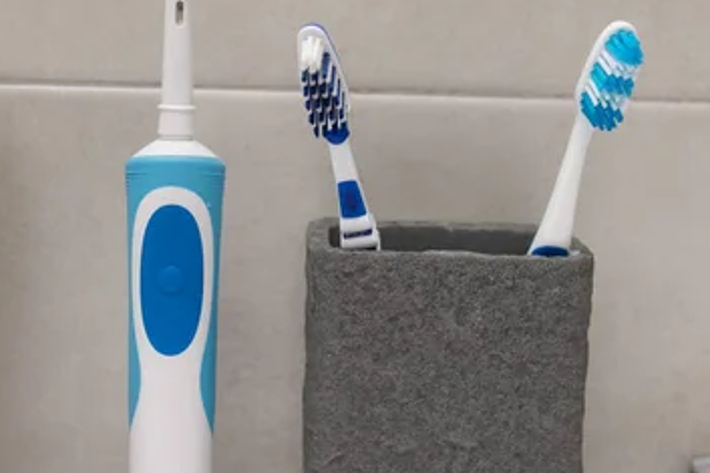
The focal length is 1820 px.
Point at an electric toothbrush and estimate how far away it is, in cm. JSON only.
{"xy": [175, 308], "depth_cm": 58.7}
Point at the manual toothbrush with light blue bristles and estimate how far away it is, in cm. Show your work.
Position in the image: (590, 117)
Endpoints: (544, 256), (626, 23)
Size in pixels = √((626 − 544)² + (256 − 23)²) = 247 px
Physical size ≈ 8.1 cm
Depth = focal length × physical size ÷ size in pixels = 1820 × 8.1 ÷ 247 = 59.7 cm
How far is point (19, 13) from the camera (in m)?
0.651
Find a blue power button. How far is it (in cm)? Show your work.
Position in the image: (171, 278)
Endpoints: (171, 355), (173, 204)
Size in pixels = √((173 − 171)² + (355 − 204)²) = 151 px
Physical size ≈ 4.8 cm
Depth = focal length × physical size ÷ size in pixels = 1820 × 4.8 ÷ 151 = 57.9 cm
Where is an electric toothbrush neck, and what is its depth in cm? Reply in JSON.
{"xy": [178, 49], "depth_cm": 59.6}
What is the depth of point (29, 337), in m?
0.663
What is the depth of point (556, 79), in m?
0.664
